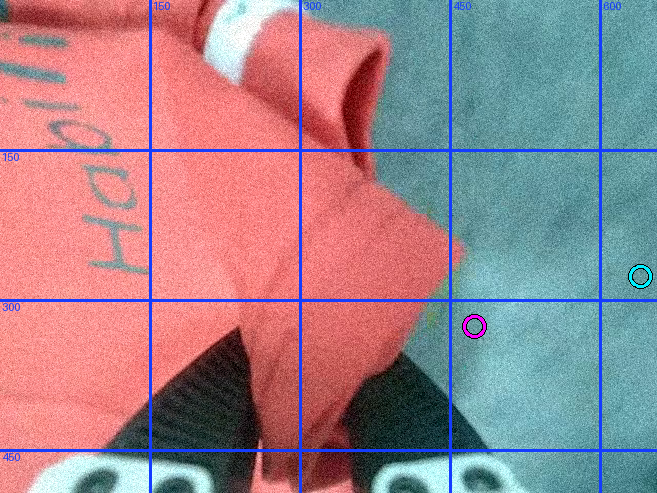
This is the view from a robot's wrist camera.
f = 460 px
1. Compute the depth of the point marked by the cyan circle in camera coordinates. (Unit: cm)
14.2 centimetres, roughly.
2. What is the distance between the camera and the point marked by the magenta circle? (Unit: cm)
15.0 centimetres.
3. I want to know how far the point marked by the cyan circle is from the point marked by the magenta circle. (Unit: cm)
Straight line: 5.1 centimetres.
